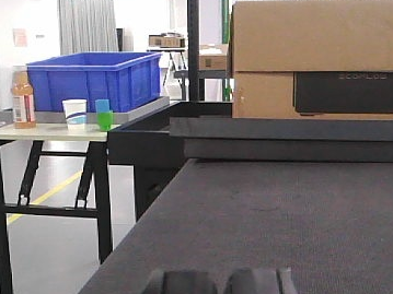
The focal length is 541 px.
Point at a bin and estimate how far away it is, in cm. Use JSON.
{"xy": [93, 80], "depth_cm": 179.1}
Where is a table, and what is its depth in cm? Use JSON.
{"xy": [39, 132], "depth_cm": 175.4}
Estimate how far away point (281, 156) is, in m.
1.052
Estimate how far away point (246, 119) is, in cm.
105.6
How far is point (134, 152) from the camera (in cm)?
135.7
